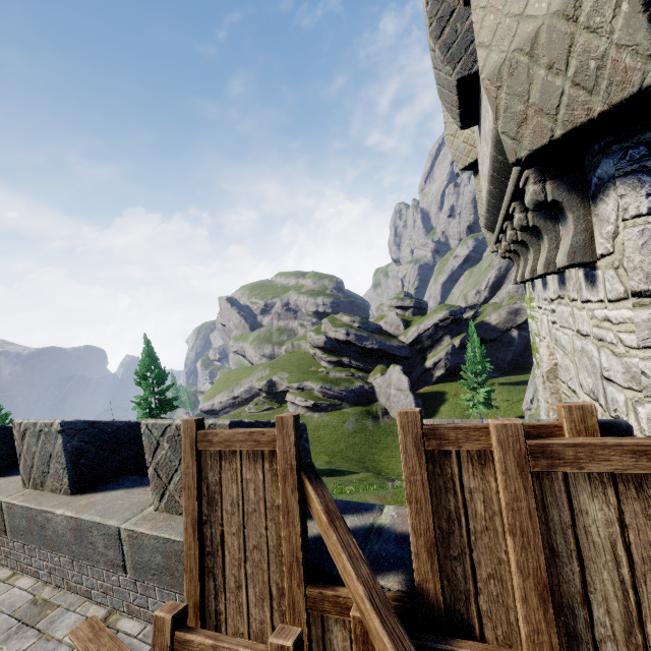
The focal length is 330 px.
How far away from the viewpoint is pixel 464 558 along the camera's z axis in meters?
2.03

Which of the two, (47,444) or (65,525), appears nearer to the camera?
(65,525)

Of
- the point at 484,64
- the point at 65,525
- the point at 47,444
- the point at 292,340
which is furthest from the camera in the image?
the point at 292,340

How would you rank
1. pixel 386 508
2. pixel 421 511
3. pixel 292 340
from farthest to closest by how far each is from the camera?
pixel 292 340
pixel 386 508
pixel 421 511

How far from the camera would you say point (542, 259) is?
3.50m

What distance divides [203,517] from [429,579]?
5.95 ft

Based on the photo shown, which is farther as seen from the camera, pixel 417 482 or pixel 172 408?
pixel 172 408

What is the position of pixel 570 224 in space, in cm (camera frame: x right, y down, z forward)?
(192, -80, 256)

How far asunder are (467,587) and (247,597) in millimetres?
1639

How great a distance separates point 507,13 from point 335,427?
4872 centimetres

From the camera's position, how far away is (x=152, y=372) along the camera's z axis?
35125 millimetres

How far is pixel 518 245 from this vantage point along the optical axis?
5.26 metres

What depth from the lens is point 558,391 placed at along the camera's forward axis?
438 cm

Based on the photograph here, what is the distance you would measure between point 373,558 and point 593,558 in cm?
145

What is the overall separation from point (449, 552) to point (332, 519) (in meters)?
0.76

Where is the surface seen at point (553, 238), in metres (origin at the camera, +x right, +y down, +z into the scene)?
(2.40, -0.91, 3.41)

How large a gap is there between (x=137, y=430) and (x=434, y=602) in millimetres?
5052

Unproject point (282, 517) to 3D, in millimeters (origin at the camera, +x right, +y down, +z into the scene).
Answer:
(-323, 1432, 2432)

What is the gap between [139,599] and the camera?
11.4 feet

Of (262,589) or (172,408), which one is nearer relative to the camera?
(262,589)

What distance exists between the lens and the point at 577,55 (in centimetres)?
185

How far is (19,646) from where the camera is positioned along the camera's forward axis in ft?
11.3

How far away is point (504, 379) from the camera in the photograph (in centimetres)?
5338
